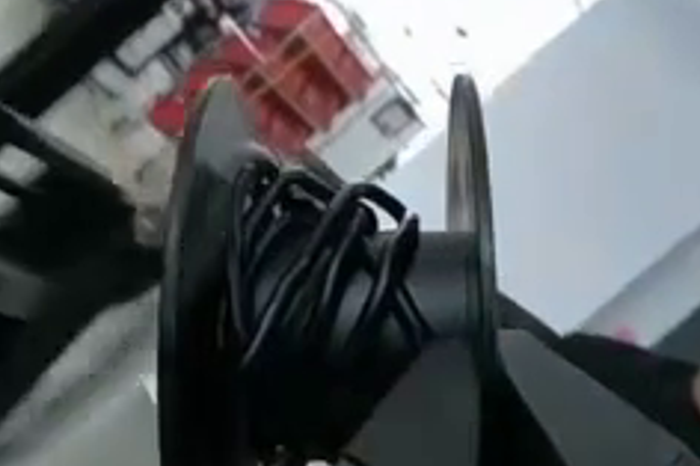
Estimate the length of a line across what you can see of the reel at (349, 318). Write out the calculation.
Actual span ≈ 3.8 cm
Endpoints: (160, 321), (495, 317)
Span in the image = √((495 − 160)² + (321 − 317)²) = 335 px
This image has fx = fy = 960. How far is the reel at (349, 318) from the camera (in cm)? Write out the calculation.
Depth = focal length × actual span ÷ span in the image = 960 × 3.8 ÷ 335 = 10.9 cm
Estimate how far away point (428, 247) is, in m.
0.113
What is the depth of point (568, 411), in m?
0.080
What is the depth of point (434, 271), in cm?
11.1
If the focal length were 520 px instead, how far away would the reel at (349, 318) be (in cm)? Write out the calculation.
Depth = focal length × actual span ÷ span in the image = 520 × 3.8 ÷ 335 = 5.9 cm
